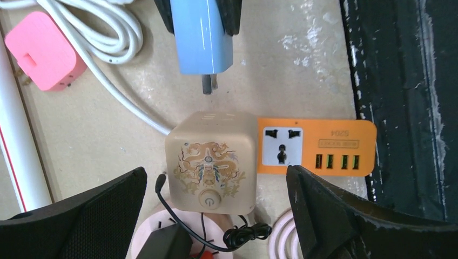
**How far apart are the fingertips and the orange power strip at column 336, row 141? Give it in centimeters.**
Something like 10.8 cm.

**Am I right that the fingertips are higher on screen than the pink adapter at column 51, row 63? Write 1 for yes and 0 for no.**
0.

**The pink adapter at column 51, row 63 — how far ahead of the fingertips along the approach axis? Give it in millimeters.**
117 mm in the pointing direction.

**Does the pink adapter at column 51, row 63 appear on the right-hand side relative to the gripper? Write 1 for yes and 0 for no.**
0

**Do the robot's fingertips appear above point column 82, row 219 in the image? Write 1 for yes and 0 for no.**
1.

